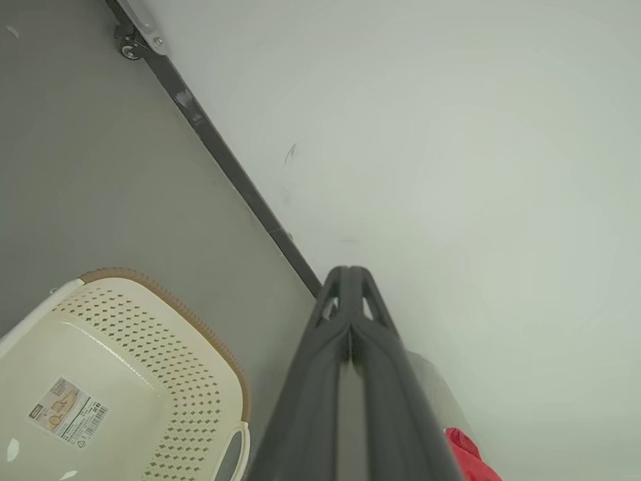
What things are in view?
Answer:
Basket, label, gripper, caster wheel, wall, floor, red item
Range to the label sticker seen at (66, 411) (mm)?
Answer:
436
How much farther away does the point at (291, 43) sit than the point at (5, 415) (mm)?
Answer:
278
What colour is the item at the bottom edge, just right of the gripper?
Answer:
Red
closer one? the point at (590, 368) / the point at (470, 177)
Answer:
point at (470, 177)
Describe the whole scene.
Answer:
A dark gripper points into the view from the bottom, above a grey floor beside a plain white wall with a dark strip along its base. A cream basket with rows of holes and a label inside sits at the lower left. Part of a caster wheel shows at the top left, and something red peeks in at the bottom.
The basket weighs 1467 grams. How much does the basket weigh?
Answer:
1467 grams
